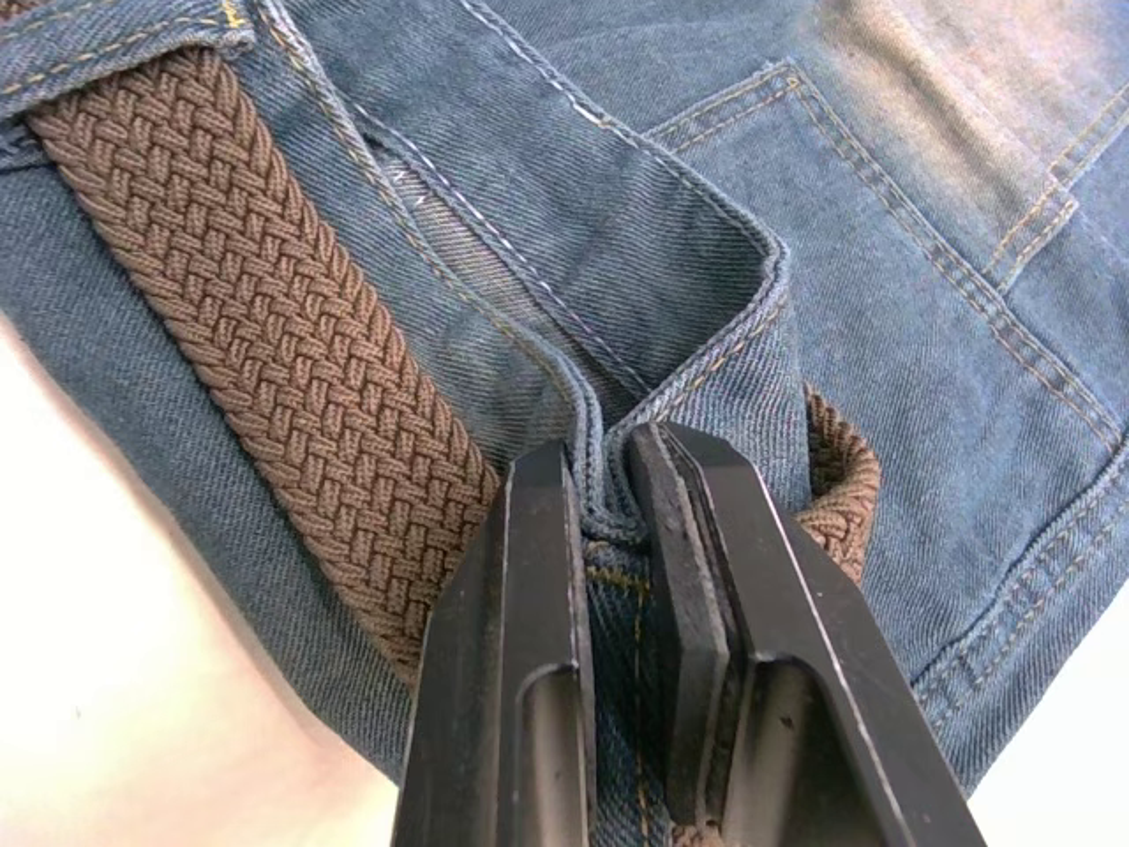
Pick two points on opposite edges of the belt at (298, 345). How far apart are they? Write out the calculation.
True size ≈ 2.7 cm
Edge pixels: (214, 402), (376, 294)
Apparent size = √((376 - 214)² + (402 - 294)²) = 195 px
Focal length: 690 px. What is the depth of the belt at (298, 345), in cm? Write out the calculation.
Depth = focal length × true size / apparent size = 690 × 2.7 / 195 = 9.6 cm
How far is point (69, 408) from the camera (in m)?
0.093
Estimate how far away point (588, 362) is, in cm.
11.0
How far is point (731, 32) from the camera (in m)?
0.144
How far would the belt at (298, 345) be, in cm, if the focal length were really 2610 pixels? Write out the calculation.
Depth = focal length × true size / apparent size = 2610 × 2.7 / 195 = 36.1 cm
